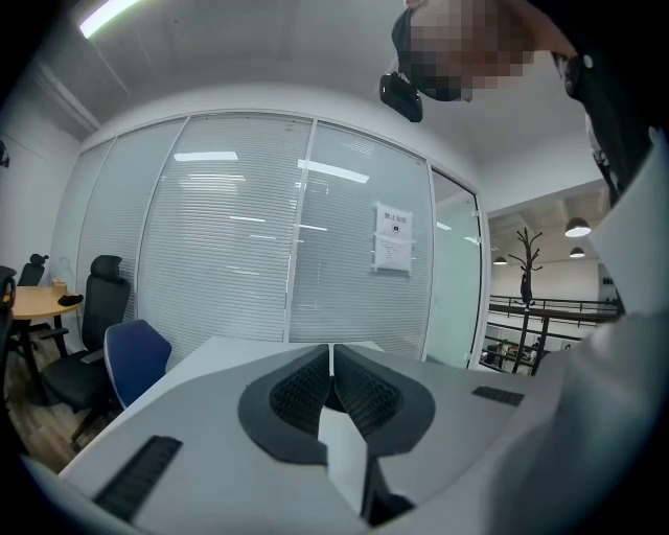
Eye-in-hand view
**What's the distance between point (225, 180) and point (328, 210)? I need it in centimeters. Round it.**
about 66 centimeters

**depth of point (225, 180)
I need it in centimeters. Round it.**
about 77 centimeters

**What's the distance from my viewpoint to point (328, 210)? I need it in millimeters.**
about 918 millimeters

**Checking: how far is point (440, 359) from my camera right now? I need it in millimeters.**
about 1149 millimeters

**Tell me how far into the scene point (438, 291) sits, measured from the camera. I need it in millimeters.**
about 1122 millimeters

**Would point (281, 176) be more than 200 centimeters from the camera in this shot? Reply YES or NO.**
NO

